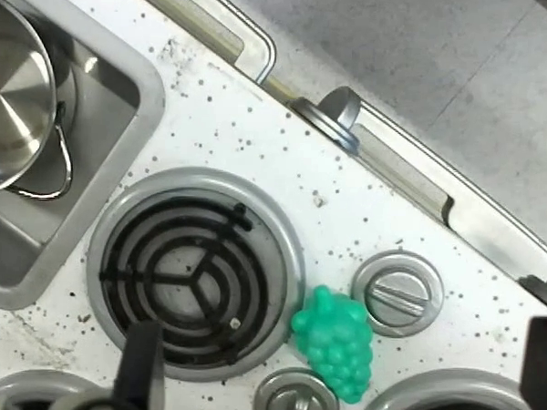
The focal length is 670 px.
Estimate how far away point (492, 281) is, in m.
0.387
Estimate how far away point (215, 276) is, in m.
0.402
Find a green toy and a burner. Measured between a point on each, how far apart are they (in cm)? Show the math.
Green toy: pixel (329, 324), depth ~ 37.1 cm
Burner: pixel (196, 268), depth ~ 40.3 cm
Offset in the image plane ~ 8.2 cm
Depth offset = 40.3 - 37.1 = 3.2 cm
Distance = sqrt(offset in the image plane**2 + depth offset**2) = sqrt(8.2**2 + 3.2**2) = 8.8 cm
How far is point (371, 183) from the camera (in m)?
0.384
